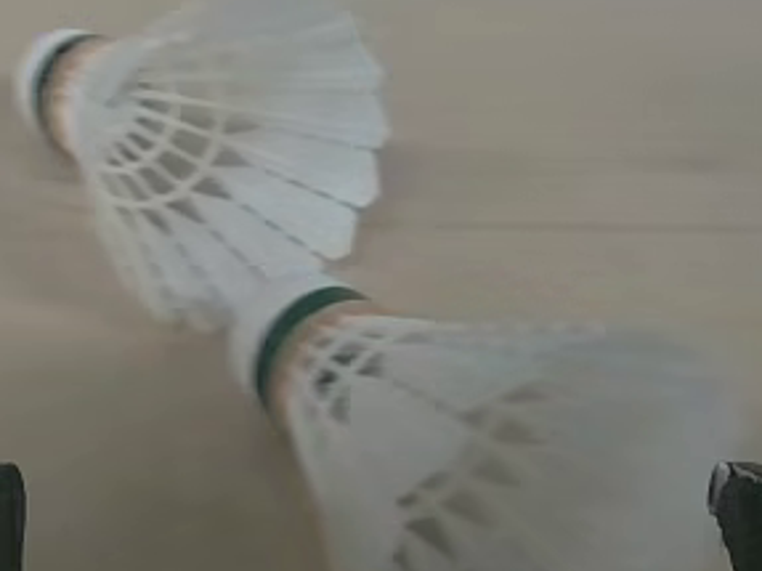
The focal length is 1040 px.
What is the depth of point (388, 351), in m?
0.135
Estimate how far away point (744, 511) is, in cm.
9.6
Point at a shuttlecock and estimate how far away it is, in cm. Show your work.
Location: (221, 128)
Edge pixels: (93, 202), (365, 51)
Apparent span = √((365 − 93)² + (202 − 51)²) = 311 px
True span ≈ 5.7 cm
Depth = focal length × true span ÷ apparent span = 1040 × 5.7 ÷ 311 = 19.1 cm
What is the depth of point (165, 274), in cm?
18.8
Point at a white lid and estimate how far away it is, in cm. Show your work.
Location: (280, 293)
Edge pixels: (231, 366), (313, 275)
Apparent span = √((313 − 231)² + (366 − 275)²) = 122 px
True span ≈ 1.9 cm
Depth = focal length × true span ÷ apparent span = 1040 × 1.9 ÷ 122 = 16.2 cm
